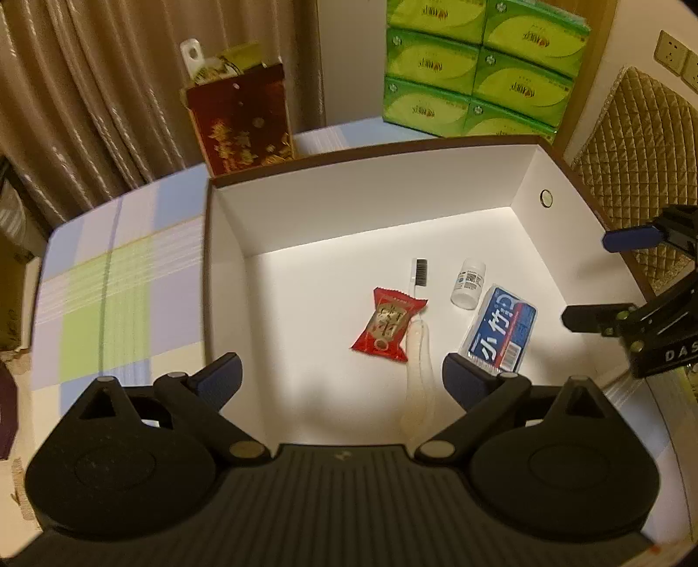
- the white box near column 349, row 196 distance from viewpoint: 0.31 m
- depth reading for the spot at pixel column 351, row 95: 0.97 m
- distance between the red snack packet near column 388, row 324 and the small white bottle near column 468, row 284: 0.09 m
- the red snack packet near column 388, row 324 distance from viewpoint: 0.28 m
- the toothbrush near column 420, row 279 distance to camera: 0.32 m
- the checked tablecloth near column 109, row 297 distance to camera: 0.33 m
